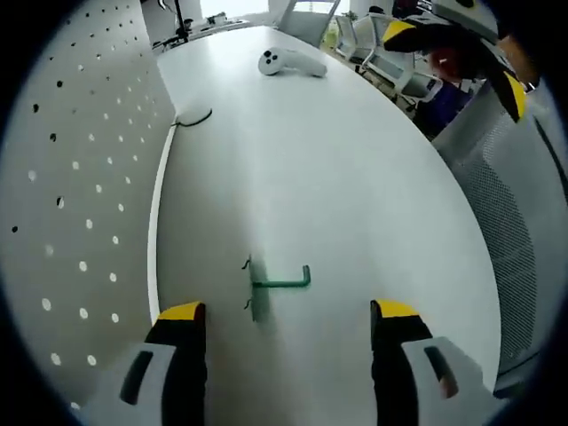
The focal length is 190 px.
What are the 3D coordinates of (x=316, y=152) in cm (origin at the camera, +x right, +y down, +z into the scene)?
(3.0, -6.6, 18.1)

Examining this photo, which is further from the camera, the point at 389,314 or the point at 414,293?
the point at 414,293

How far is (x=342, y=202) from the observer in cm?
15.5

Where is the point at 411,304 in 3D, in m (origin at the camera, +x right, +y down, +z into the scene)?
(0.100, 0.070, 0.114)

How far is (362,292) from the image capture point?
12.2cm

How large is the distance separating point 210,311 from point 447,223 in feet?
0.773

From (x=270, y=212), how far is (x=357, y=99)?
236 mm

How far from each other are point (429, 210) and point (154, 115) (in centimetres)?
31.7

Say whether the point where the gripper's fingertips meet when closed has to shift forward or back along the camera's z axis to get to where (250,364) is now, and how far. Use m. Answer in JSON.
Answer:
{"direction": "back", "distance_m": 0.025}

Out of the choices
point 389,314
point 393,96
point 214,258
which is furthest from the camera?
point 393,96

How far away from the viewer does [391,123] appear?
213 millimetres

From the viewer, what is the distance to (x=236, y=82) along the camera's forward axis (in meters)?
0.271

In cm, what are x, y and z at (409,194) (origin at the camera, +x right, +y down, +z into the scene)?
(12.3, -2.2, 15.9)

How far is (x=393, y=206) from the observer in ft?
0.503

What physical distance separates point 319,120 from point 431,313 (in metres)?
0.239

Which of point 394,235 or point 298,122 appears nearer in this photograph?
point 394,235

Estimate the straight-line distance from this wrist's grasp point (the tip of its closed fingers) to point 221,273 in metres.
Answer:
0.047

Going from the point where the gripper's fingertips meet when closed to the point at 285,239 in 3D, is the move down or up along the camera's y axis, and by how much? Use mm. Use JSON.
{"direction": "up", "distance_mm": 34}

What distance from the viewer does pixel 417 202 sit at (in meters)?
0.155

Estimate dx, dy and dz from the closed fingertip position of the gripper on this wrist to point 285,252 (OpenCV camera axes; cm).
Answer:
(0.2, -2.4, 1.2)

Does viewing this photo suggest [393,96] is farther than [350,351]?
Yes

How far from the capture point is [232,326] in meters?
0.112

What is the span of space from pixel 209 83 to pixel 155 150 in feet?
0.733

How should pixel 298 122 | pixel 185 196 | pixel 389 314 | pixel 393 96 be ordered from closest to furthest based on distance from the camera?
1. pixel 389 314
2. pixel 185 196
3. pixel 298 122
4. pixel 393 96

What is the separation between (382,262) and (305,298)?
67 millimetres

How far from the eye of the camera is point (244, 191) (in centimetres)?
16.0

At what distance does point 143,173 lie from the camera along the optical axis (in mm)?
134
